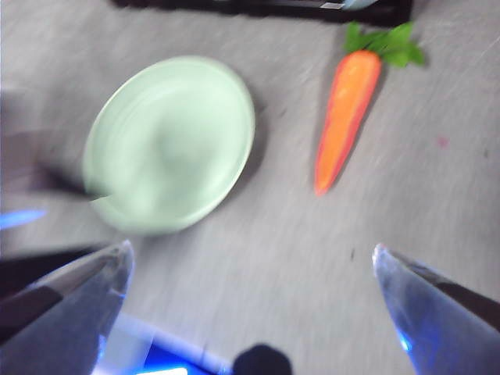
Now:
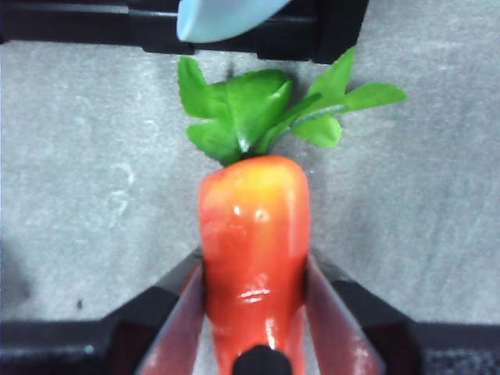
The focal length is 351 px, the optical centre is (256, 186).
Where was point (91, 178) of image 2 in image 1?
[293, 68]
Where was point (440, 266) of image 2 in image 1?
[432, 104]
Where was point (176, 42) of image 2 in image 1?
[336, 18]
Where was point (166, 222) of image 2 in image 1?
[321, 85]
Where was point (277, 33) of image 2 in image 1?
[378, 14]
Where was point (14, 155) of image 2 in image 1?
[263, 59]
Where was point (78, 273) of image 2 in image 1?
[284, 101]
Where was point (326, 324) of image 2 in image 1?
on the gripper
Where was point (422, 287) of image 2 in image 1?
[423, 111]
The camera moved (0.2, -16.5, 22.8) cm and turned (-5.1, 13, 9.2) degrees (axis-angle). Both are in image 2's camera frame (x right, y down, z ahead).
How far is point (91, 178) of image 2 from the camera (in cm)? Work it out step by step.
In image 1: (293, 68)
Lens distortion: small
Without the rotation = (293, 68) rotated by (5.1, -13, -9.2) degrees = (190, 33)
Shift in y = 33 - 178 = -145 px
Pixels from centre = 33 - 186 = -153 px
Depth = (focal length * move down - pixels from centre * move ahead) / shift = (351 * (-16.5) - (-153) * 22.8) / (-145) = (-5791.5 - (-3488.4)) / (-145) = -2303.1 / (-145) = 15.9 cm
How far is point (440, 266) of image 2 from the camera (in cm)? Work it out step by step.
In image 1: (432, 104)
Lens distortion: small
Without the rotation = (432, 104) rotated by (5.1, -13, -9.2) degrees = (328, 58)
Shift in y = 58 - 266 = -208 px
Pixels from centre = 58 - 186 = -128 px
Depth = (focal length * move down - pixels from centre * move ahead) / shift = (351 * (-16.5) - (-128) * 22.8) / (-208) = (-5791.5 - (-2918.4)) / (-208) = -2873.1 / (-208) = 13.8 cm
